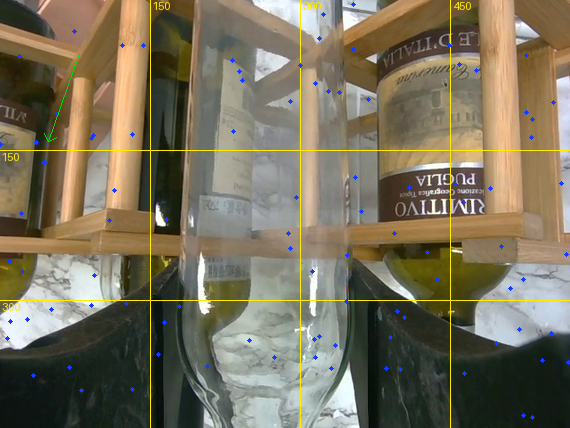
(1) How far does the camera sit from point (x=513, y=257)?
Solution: 13.1 centimetres
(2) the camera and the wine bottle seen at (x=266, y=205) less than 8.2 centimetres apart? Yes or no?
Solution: No
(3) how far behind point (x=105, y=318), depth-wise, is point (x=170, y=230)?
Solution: 10.7 centimetres
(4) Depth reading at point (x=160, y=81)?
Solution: 20.4 centimetres
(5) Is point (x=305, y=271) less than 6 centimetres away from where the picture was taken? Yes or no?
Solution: No
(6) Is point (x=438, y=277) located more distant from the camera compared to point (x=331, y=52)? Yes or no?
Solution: Yes
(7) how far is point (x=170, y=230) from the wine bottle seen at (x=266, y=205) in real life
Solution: 9.6 centimetres
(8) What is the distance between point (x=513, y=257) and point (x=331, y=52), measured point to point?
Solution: 9.4 centimetres
